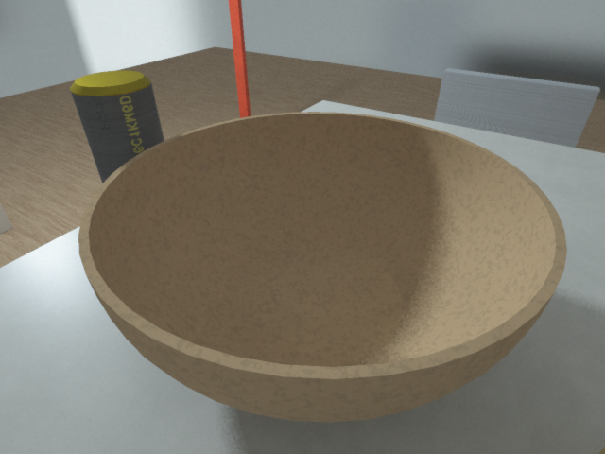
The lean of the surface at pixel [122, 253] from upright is 19°.
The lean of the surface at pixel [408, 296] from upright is 57°.
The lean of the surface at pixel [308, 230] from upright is 57°.
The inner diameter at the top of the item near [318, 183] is 9.6 inches.
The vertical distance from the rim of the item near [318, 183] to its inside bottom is 3.6 inches.
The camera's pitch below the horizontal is 35°.
